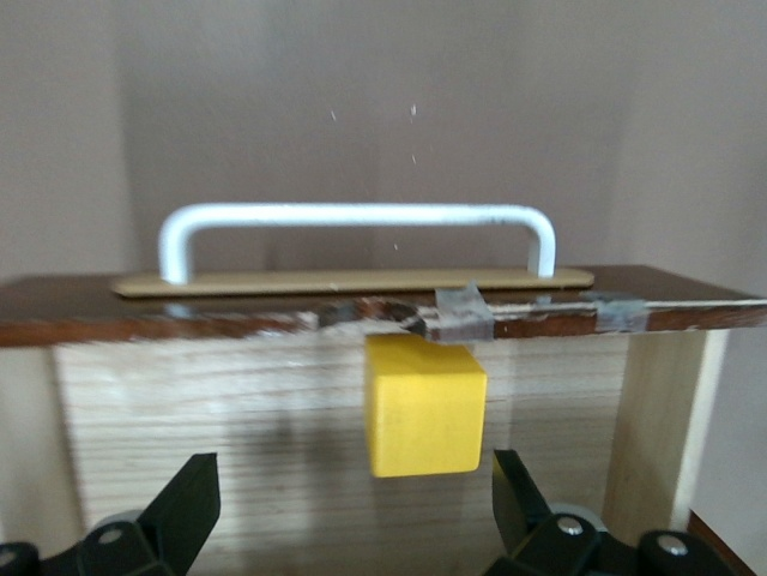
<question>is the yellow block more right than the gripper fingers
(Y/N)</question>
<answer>Y.</answer>
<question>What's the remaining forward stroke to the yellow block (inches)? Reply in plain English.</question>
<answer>Along the tool axis, the yellow block sits beyond the tool tip by 0.9 in.</answer>
